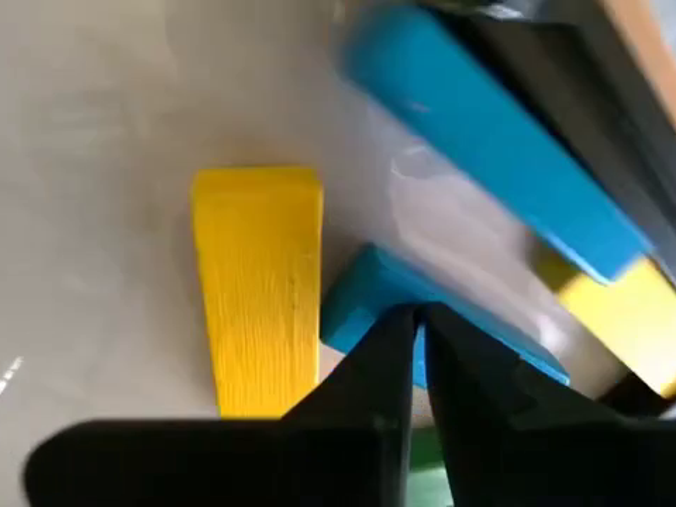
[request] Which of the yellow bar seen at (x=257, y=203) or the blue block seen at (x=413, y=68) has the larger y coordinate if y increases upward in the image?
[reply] The blue block
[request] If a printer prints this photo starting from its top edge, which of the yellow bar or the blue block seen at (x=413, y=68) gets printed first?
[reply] The blue block
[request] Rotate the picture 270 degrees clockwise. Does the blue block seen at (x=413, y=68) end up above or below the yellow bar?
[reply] Above
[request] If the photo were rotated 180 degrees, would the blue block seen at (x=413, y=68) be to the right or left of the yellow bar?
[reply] Left
